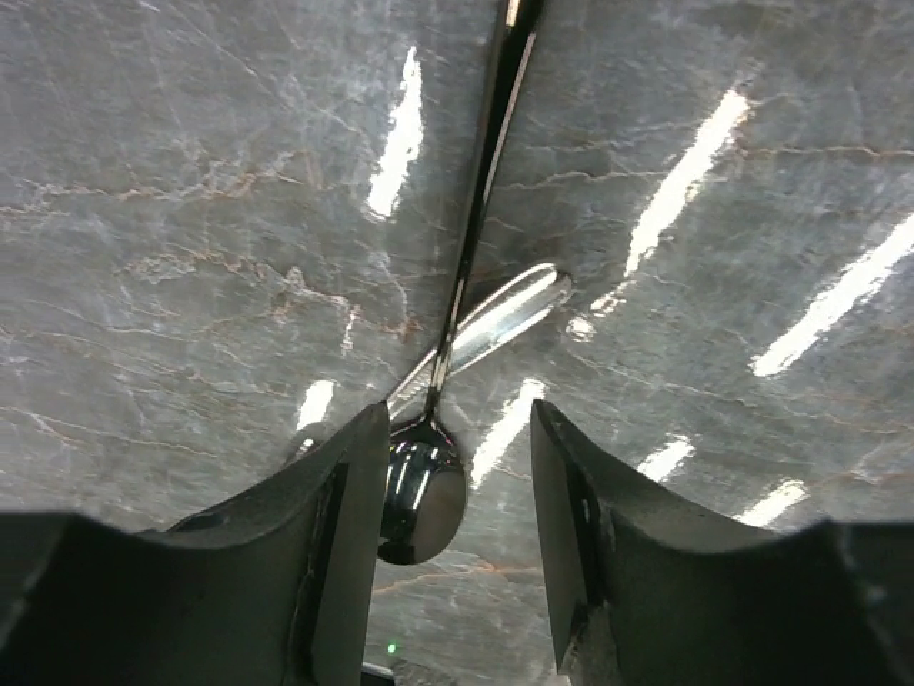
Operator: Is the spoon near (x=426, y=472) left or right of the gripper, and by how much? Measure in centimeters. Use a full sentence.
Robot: The sideways correction needed to align the end effector with the spoon near (x=426, y=472) is 1.1 centimeters left.
